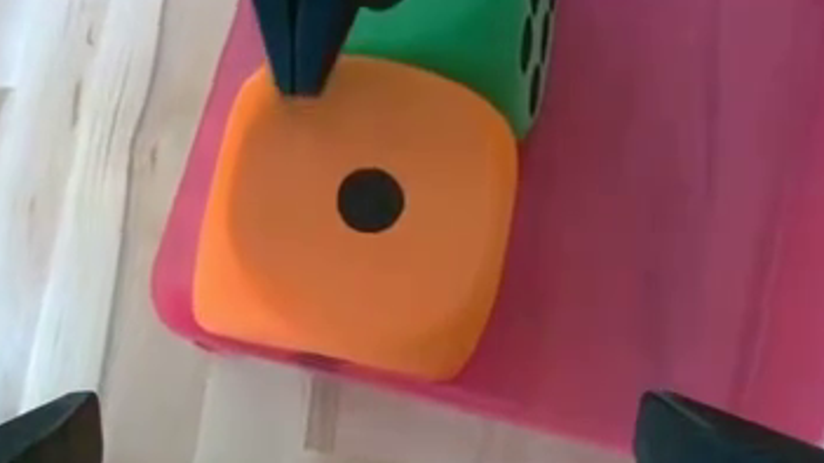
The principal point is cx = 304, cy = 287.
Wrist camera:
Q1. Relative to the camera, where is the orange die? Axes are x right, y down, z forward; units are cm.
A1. (1.4, -2.0, 19.8)

